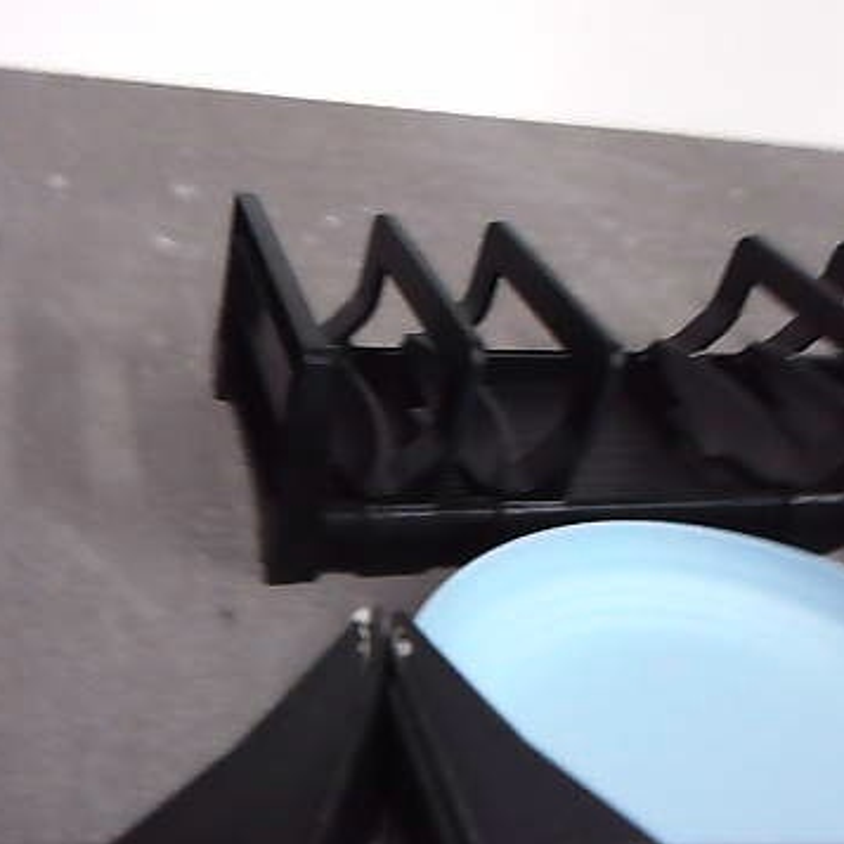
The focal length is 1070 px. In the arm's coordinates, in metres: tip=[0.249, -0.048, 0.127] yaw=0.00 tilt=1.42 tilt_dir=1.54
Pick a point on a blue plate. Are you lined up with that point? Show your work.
Blue plate: at (755, 700)
Where the gripper would land if lowered straight down: below the image
Error right in the image ≈ 0.135 m
Error up in the image ≈ 0.136 m
Image right, in the arm's axes = (cos(yaw), sin(yaw)) = (cos(0.00), sin(0.00)) = (1.000, 0.000)
Image up, in the arm's axes = (-sin(yaw), cos(yaw)) = (0.000, 1.000)
Move = error right × image right + error up × image up = 0.135 × (1.000, 0.000) + 0.136 × (0.000, 1.000) = (0.135, 0.136) m
Target = tip + move = (0.249, -0.048) + (0.135, 0.136) = (0.384, 0.088) m
Length of the move = √(0.135² + 0.136²) = 0.192 m
Lined up (within 0.02 m)? 0.192 ≥ 0.02, so no
